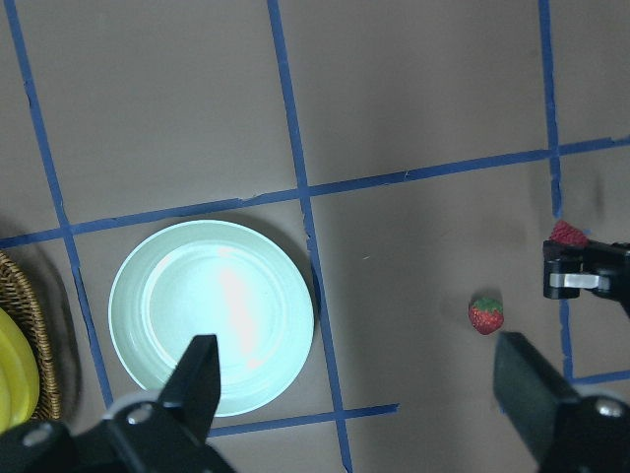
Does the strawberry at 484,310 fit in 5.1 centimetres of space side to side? Yes.
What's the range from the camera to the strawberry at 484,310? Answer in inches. 17.2 inches.
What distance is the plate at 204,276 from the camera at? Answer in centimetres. 45.5 centimetres.
